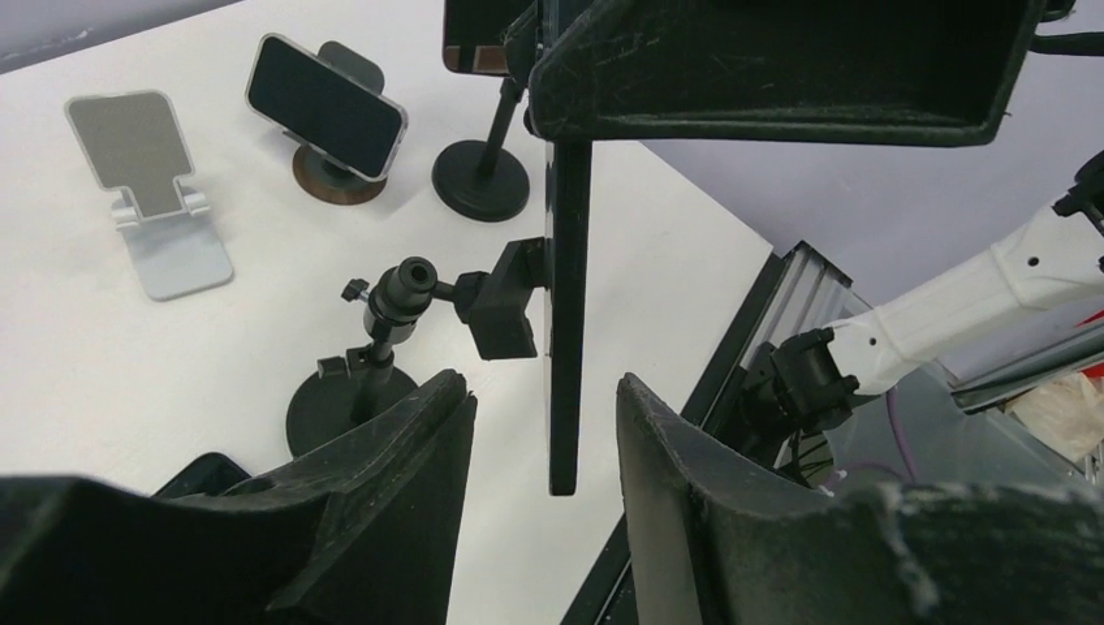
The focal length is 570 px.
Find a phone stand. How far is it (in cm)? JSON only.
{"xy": [124, 124], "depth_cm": 41.4}
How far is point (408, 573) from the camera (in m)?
0.091
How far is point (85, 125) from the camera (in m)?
0.401
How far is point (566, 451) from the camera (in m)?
0.153
